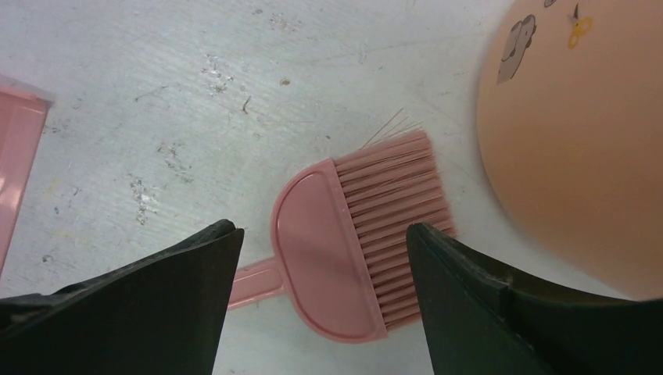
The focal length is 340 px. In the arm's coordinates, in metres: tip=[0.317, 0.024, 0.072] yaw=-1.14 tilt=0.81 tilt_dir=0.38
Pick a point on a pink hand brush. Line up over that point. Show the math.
Pink hand brush: at (349, 206)
Where the gripper would land: (317, 208)
Offset right in the image ≈ 0.021 m
Offset up in the image ≈ 0.002 m
Image right, in the arm's axes = (cos(yaw), sin(yaw)) = (cos(-1.14), sin(-1.14)) = (0.418, -0.909)
Image up, in the arm's axes = (-sin(yaw), cos(yaw)) = (0.909, 0.418)
Move = offset right * image right + offset up * image up = 0.021 * (0.418, -0.909) + 0.002 * (0.909, 0.418) = (0.011, -0.018) m
New position = tip + move = (0.317, 0.024) + (0.011, -0.018) = (0.328, 0.006) m
Distance to move = sqrt(0.011^2 + (-0.018)^2) = 0.021 m
Already lined up (within 0.02 m)? 0.021 >= 0.02, so no
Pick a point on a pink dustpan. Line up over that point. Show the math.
Pink dustpan: at (21, 107)
Where the gripper would land: (317, 208)
Offset right in the image ≈ -0.177 m
Offset up in the image ≈ 0.062 m
Image right, in the arm's axes = (cos(yaw), sin(yaw)) = (cos(-1.14), sin(-1.14)) = (0.418, -0.909)
Image up, in the arm's axes = (-sin(yaw), cos(yaw)) = (0.909, 0.418)
Move = offset right * image right + offset up * image up = -0.177 * (0.418, -0.909) + 0.062 * (0.909, 0.418) = (-0.018, 0.187) m
New position = tip + move = (0.317, 0.024) + (-0.018, 0.187) = (0.299, 0.211) m
Distance to move = sqrt((-0.018)^2 + 0.187^2) = 0.188 m
Already lined up (within 0.02 m)? 0.188 >= 0.02, so no
